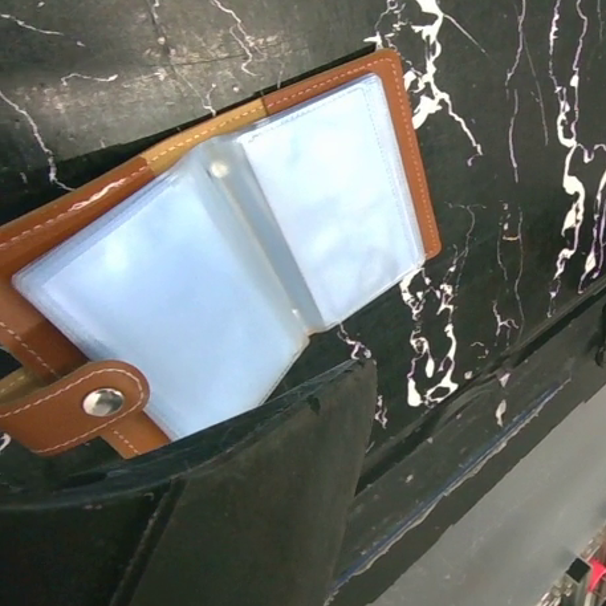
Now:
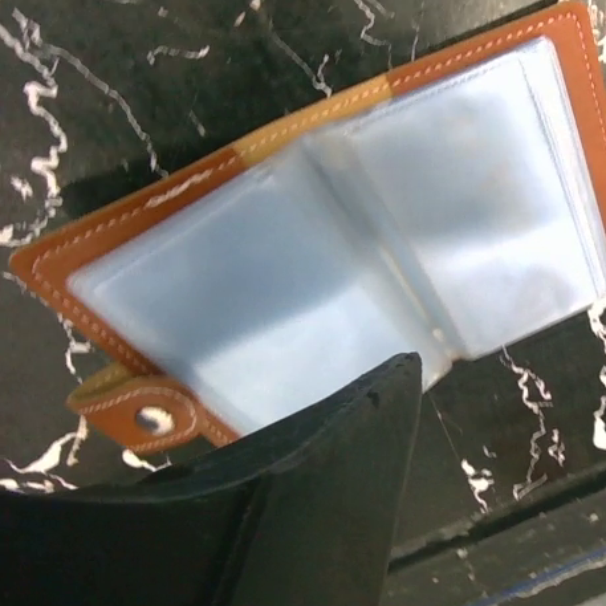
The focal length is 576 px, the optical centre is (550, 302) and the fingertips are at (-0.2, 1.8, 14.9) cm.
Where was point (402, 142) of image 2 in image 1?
[279, 151]
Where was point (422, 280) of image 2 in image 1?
[290, 265]
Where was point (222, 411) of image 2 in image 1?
[156, 388]
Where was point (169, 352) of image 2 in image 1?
[106, 340]
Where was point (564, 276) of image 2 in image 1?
[391, 254]
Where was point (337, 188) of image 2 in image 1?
[227, 191]
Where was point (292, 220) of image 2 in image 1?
[198, 218]
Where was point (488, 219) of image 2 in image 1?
[341, 210]
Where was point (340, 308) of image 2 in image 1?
[231, 294]
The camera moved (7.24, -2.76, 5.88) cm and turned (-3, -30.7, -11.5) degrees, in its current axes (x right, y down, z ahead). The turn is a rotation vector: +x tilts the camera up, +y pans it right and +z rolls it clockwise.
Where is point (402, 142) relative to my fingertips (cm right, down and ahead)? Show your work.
Match in image 1: (279, 151)
Lens distortion: small
With the camera's turn undone = (279, 151) rotated by (3, 30.7, 11.5) degrees = (638, 114)
Parallax in x = 638 - 402 = 236 px
Pixels from centre = 638 - 550 = 88 px
Depth = (focal length × move right - pixels from centre × move ahead) / parallax = (576 × 7.24 - 88 × 5.88) / 236 = (4170.24 - 517.44) / 236 = 3652.8 / 236 = 15.5 cm
Right of the camera = (x - centre x) × depth / focal length = (402 - 550) × 15.5 / 576 = -4.0 cm
Down from the camera = (y - centre y) × depth / focal length = (142 - 302) × 15.5 / 576 = -4.3 cm
Offset = (right, down, depth) - fingertips = (-4.0, -4.3, 15.5) - (-0.2, 1.8, 14.9) = (-3.8, -6.1, 0.6) cm
Between the fingers? no
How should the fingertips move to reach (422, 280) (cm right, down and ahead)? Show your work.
Match in image 1: (290, 265)
Lens distortion: small
With the camera's turn undone = (290, 265) rotated by (3, 30.7, 11.5) degrees = (627, 221)
Parallax in x = 627 - 422 = 205 px
Pixels from centre = 627 - 550 = 77 px
Depth = (focal length × move right - pixels from centre × move ahead) / parallax = (576 × 7.24 - 77 × 5.88) / 205 = (4170.24 - 452.76) / 205 = 3717.48 / 205 = 18.1 cm
Right of the camera = (x - centre x) × depth / focal length = (422 - 550) × 18.1 / 576 = -4.0 cm
Down from the camera = (y - centre y) × depth / focal length = (280 - 302) × 18.1 / 576 = -0.7 cm
Offset = (right, down, depth) - fingertips = (-4.0, -0.7, 18.1) - (-0.2, 1.8, 14.9) = (-3.8, -2.5, 3.2) cm
Between the fingers? no
